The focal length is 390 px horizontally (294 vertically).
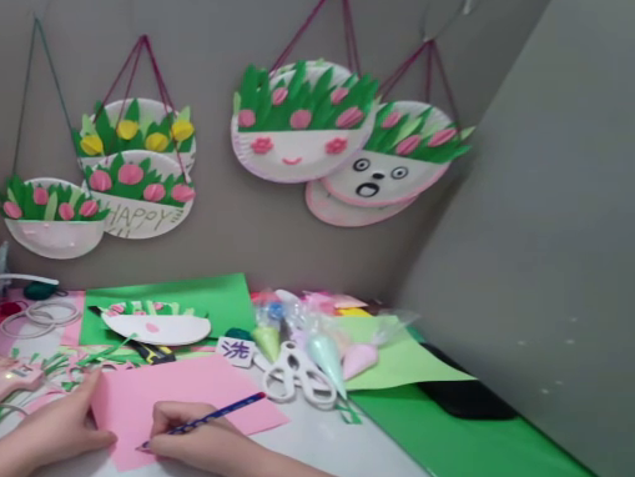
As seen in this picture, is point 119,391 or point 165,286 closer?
point 119,391

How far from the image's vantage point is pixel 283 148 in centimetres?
61.4

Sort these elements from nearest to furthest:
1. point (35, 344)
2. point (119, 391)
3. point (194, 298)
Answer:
1. point (119, 391)
2. point (35, 344)
3. point (194, 298)

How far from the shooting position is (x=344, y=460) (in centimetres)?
40.6

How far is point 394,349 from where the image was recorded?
0.64 metres

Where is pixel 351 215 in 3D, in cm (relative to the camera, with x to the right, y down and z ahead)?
(4.8, -4.7, 74.3)

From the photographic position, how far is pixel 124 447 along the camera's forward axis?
32.2cm

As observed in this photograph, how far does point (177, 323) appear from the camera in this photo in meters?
0.56

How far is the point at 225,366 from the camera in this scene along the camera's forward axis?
1.669ft

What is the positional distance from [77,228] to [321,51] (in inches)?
17.25

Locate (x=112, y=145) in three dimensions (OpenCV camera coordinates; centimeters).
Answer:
(-27.8, -19.0, 55.4)

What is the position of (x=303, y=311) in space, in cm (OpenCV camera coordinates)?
(-1.2, 14.7, 65.6)

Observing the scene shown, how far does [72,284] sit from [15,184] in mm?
252

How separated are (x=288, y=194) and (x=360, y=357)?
34.5 centimetres

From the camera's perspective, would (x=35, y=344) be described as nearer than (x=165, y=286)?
Yes

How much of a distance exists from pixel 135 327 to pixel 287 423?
254 millimetres

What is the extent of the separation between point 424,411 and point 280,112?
0.53 meters

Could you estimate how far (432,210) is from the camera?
2.630 ft

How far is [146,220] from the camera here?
1.965 ft

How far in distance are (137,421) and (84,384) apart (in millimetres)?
86

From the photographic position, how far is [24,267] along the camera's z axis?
587 mm

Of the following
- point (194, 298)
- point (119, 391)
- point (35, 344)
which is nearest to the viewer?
point (119, 391)

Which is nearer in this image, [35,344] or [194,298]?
[35,344]
